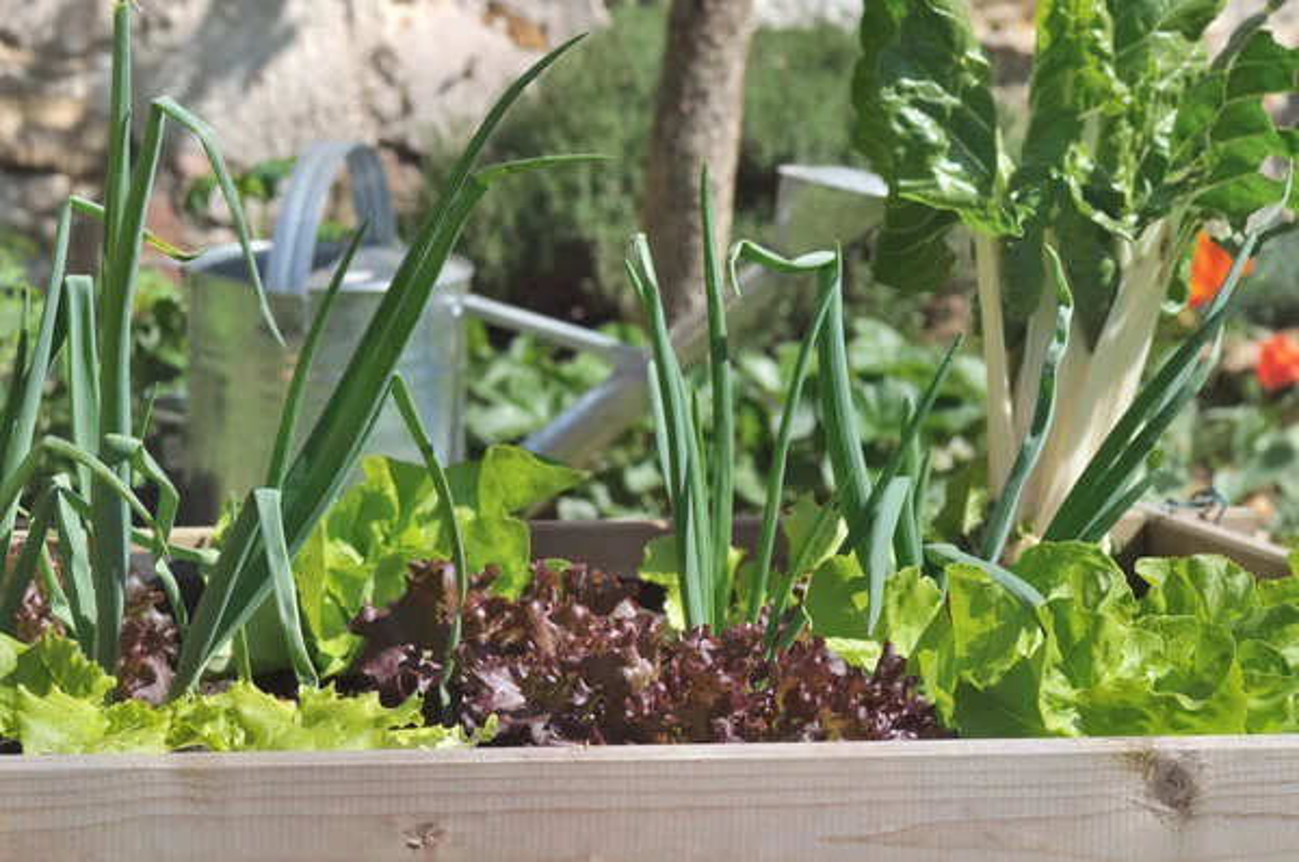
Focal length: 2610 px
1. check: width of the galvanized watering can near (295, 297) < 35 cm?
Yep
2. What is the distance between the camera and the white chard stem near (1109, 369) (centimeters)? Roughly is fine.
178 cm from the camera.
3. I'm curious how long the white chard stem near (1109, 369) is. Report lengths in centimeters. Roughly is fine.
22 cm.
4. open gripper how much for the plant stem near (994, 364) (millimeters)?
Somewhere near 15 mm.
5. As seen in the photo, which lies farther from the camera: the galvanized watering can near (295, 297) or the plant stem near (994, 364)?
The more distant is the galvanized watering can.
